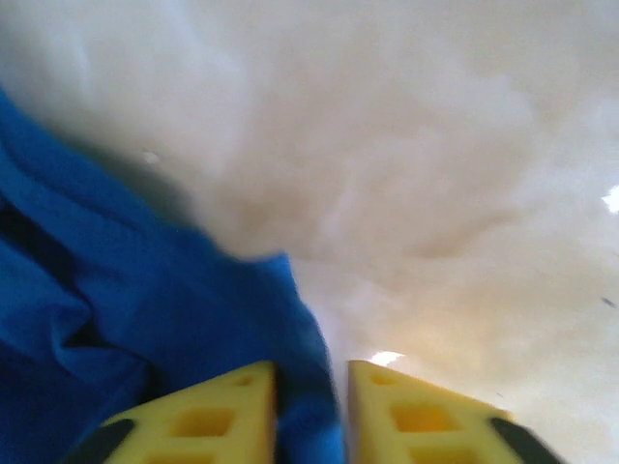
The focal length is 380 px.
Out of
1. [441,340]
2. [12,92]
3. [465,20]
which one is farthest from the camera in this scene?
[12,92]

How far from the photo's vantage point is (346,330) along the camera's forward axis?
0.100 m

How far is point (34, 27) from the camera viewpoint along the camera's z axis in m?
0.102

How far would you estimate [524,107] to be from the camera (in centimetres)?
6.8

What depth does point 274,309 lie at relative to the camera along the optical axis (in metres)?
0.097

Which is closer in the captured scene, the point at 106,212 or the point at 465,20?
the point at 465,20

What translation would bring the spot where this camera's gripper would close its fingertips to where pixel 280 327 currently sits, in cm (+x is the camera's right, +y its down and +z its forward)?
(-0.8, -1.2, 0.3)

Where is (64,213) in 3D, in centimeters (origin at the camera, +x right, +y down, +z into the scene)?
(-6.9, -0.6, 10.6)

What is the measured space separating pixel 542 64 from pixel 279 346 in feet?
0.266

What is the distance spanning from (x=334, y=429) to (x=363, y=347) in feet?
0.070

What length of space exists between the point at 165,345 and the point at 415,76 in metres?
0.099

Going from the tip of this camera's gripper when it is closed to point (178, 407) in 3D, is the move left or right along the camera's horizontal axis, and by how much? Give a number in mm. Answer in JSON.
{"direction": "left", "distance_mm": 24}

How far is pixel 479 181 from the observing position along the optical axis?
7.5cm

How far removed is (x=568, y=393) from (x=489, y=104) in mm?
66

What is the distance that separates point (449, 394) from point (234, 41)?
86mm

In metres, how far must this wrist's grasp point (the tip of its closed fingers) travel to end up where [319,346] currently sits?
0.008

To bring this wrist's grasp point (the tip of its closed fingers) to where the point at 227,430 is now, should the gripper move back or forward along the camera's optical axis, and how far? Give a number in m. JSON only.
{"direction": "back", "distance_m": 0.025}

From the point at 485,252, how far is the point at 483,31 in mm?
42

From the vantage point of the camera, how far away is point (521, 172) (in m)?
0.072

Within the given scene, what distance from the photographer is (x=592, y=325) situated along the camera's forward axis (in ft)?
0.254

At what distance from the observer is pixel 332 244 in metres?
0.093

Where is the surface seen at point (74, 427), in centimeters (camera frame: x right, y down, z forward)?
(-7.7, 6.3, 12.3)

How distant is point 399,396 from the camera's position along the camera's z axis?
0.072 metres

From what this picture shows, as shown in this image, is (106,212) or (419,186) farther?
(106,212)

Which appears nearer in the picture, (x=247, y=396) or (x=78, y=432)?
(x=247, y=396)

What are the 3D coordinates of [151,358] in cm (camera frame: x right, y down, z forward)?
(-4.9, 3.8, 11.7)

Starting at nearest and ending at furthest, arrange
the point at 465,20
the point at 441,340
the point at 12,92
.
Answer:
the point at 465,20 → the point at 441,340 → the point at 12,92
